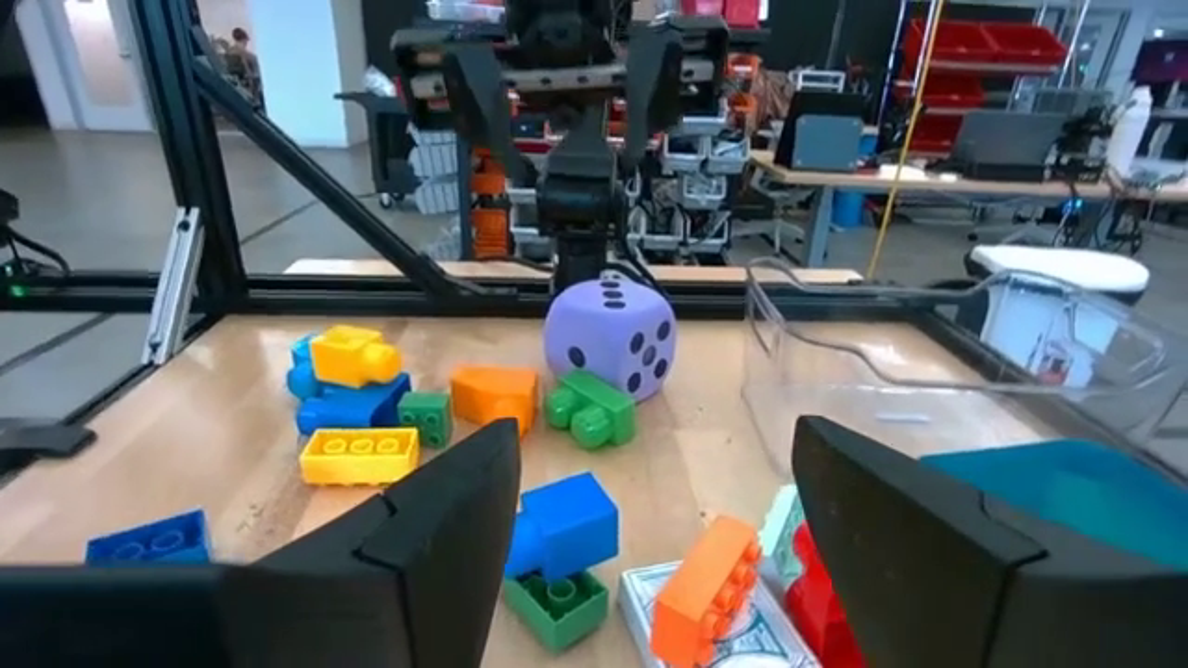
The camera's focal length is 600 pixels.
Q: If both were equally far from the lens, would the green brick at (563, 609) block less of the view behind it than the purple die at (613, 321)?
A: Yes
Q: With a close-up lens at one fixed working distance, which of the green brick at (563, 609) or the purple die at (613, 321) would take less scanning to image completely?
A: The green brick
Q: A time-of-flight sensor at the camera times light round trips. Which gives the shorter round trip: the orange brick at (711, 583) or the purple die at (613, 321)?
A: The orange brick
